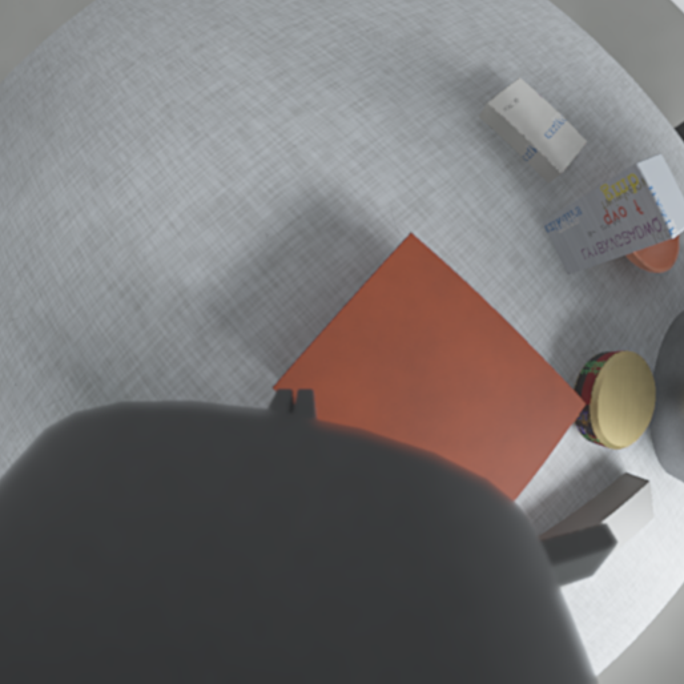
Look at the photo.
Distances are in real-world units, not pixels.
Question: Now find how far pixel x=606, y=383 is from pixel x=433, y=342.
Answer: Around 6.2 inches.

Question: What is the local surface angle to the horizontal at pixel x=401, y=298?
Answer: Around 0 degrees.

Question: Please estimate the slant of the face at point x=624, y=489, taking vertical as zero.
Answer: Around 0 degrees.

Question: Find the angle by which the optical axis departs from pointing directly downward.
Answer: Around 3 degrees.

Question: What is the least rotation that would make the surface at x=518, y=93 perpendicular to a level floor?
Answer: Around 90 degrees.

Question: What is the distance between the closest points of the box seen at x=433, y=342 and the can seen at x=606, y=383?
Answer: Around 0.8 inches.

